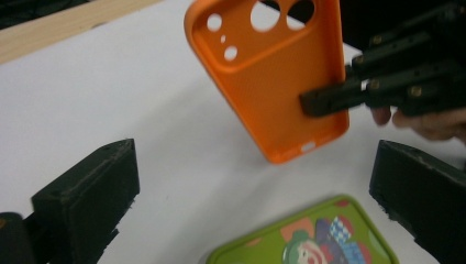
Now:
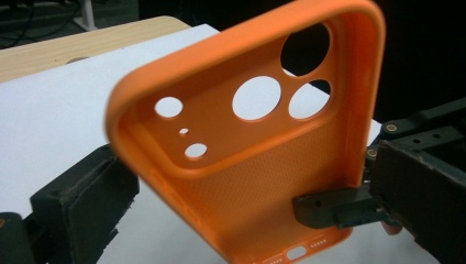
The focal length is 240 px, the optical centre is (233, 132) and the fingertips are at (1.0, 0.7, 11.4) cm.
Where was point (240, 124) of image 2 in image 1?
[256, 33]
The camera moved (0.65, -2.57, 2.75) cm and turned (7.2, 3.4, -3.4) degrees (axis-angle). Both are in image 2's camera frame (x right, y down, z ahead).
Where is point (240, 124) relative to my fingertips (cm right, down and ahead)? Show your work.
In image 1: (256, 33)
Lens distortion: small
Without the rotation = (256, 33) rotated by (-7.2, -3.4, 3.4) degrees = (246, 68)
Parallax in y = 68 - 124 = -56 px
Pixels from centre = 68 - 132 = -64 px
Depth = (focal length * move down - pixels from centre * move ahead) / parallax = (240 * (-2.57) - (-64) * 2.75) / (-56) = (-616.8 - (-176)) / (-56) = -440.8 / (-56) = 7.9 cm
Right of the camera = (x - centre x) * depth / focal length = (240 - 233) * 7.9 / 240 = 0.2 cm
Down from the camera = (y - centre y) * depth / focal length = (124 - 132) * 7.9 / 240 = -0.3 cm
Offset = (right, down, depth) - fingertips = (0.2, -0.3, 7.9) - (1.0, 0.7, 11.4) = (-0.8, -1.0, -3.5) cm
Would the fingertips close on that exact spot? no
